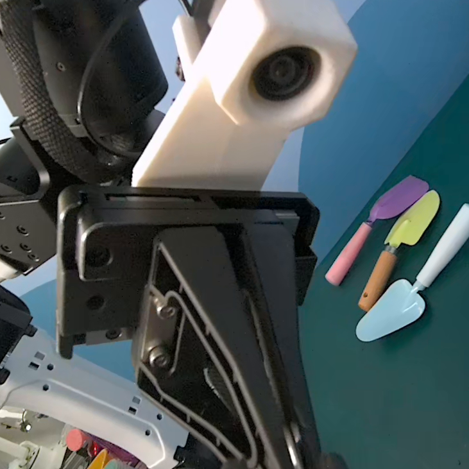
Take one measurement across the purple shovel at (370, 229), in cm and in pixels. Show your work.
Actual span ≈ 20.2 cm
Edges: (325, 277), (418, 178)
Span in the image = √((418 − 325)² + (277 − 178)²) = 136 px
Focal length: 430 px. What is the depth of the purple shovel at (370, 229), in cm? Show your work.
Distance = focal length × actual span / span in the image = 430 × 20.2 / 136 = 63.9 cm
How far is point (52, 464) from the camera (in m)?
1.243
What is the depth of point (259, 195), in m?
0.171
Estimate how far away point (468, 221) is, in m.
0.493
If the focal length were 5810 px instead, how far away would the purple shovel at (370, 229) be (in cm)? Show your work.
Distance = focal length × actual span / span in the image = 5810 × 20.2 / 136 = 863.0 cm
